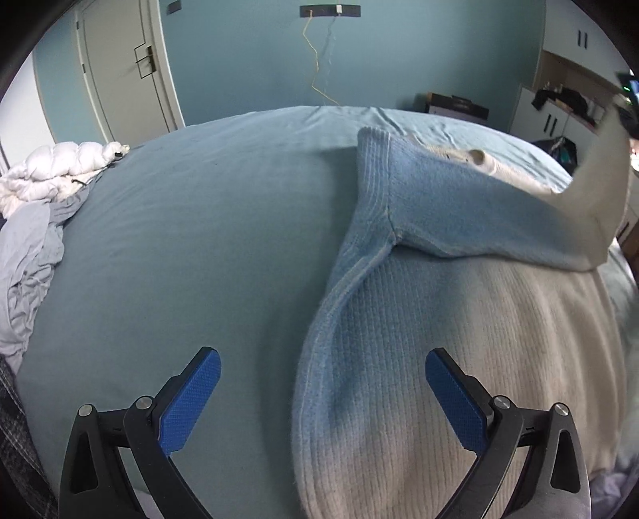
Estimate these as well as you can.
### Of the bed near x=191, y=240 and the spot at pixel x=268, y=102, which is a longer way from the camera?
I think the spot at pixel x=268, y=102.

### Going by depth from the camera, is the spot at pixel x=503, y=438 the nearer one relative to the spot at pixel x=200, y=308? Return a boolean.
true

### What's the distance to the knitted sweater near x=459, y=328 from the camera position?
The camera is 204 millimeters from the knitted sweater near x=459, y=328.

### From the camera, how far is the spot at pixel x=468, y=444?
About 61 millimeters from the camera.

